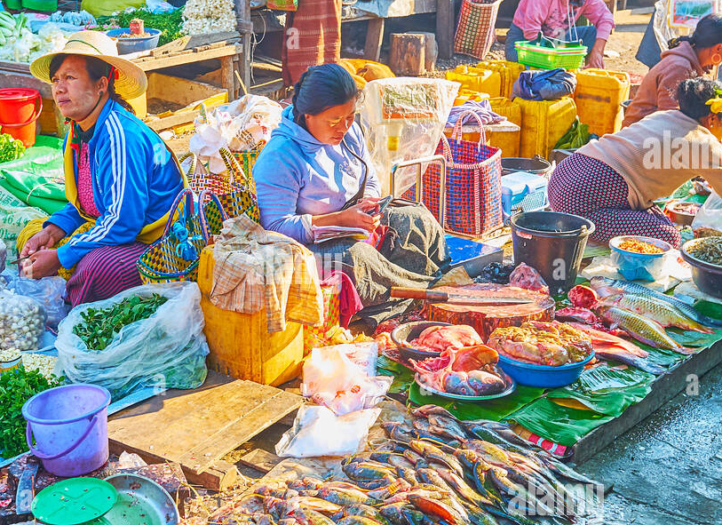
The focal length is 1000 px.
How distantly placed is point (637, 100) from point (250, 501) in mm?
4832

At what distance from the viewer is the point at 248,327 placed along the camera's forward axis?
14.4ft

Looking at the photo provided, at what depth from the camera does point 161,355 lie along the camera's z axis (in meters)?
4.33

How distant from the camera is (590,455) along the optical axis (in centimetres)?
432

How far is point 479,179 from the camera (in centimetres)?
634

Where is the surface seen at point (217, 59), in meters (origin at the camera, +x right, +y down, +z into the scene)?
(-1.43, -2.02, 10.00)

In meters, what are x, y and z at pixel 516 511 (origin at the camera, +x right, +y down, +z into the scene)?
(0.58, 0.93, 3.75)

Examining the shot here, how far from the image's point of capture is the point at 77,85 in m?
4.73

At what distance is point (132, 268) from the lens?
4774 millimetres

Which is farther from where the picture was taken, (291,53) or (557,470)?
(291,53)

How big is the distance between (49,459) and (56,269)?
1534mm

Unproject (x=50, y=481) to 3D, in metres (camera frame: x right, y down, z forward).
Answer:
(-1.18, 0.83, 3.70)

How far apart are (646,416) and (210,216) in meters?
2.24

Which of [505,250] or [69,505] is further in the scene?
[505,250]

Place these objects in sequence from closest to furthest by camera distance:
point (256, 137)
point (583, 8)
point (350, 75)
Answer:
point (350, 75) → point (256, 137) → point (583, 8)

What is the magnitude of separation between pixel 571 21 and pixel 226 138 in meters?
4.45

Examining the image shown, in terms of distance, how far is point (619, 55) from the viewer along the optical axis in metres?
12.2

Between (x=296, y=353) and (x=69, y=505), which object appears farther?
(x=296, y=353)

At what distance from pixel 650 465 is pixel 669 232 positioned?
2.26 metres

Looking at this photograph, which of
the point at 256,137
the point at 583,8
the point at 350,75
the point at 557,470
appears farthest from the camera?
the point at 583,8

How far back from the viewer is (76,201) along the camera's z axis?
5.06m

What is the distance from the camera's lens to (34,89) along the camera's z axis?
7968mm

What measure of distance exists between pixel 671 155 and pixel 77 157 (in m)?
3.31
